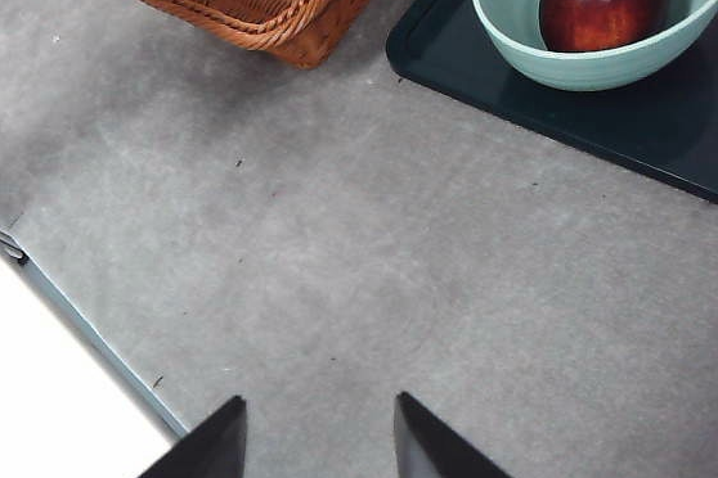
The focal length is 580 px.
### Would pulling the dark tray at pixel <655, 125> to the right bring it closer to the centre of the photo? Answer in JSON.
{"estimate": "no"}

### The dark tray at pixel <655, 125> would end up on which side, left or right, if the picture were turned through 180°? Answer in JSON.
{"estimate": "left"}

